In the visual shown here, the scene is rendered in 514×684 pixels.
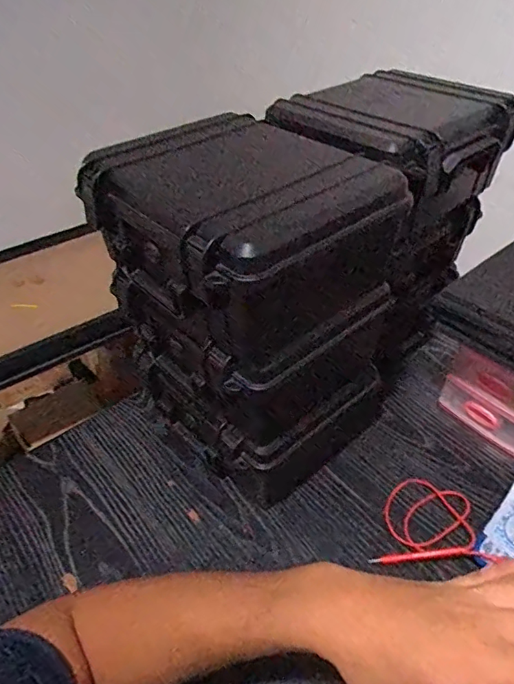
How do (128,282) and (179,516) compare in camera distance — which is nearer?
(128,282)

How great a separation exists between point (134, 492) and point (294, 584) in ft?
1.213

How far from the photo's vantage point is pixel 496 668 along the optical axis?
0.287 meters

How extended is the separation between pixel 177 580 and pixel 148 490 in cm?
26.9

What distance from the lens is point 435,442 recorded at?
26.32 inches

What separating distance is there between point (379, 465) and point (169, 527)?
0.933ft

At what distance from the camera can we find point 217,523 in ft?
1.994

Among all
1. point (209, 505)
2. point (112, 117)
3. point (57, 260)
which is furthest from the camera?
point (57, 260)

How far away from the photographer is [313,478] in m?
0.624

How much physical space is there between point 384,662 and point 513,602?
0.330 feet

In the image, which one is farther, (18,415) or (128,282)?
(18,415)

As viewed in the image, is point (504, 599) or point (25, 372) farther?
point (25, 372)

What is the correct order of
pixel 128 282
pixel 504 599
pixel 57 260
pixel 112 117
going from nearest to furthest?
pixel 504 599 < pixel 112 117 < pixel 128 282 < pixel 57 260

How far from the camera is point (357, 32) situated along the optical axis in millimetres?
710

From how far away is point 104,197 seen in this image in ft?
1.508

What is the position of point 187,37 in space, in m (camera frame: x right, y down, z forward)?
(-0.070, -0.306, 0.493)

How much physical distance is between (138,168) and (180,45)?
5.66 inches

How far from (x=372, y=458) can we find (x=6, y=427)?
72.3 cm

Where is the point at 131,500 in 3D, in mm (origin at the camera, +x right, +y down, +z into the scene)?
(-164, 208, 644)

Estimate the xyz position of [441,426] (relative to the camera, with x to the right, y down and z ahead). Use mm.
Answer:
(258, 119, 689)

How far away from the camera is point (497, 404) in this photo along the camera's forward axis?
2.156 feet

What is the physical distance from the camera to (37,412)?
1011mm

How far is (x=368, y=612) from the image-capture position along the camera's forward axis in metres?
0.303
